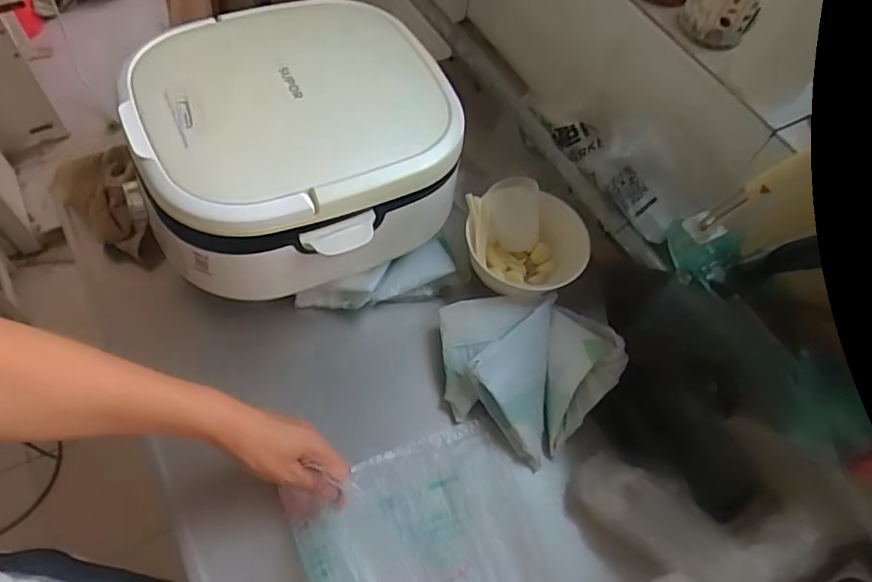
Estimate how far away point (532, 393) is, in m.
0.558
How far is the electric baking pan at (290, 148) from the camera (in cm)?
59.5
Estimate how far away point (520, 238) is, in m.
0.602
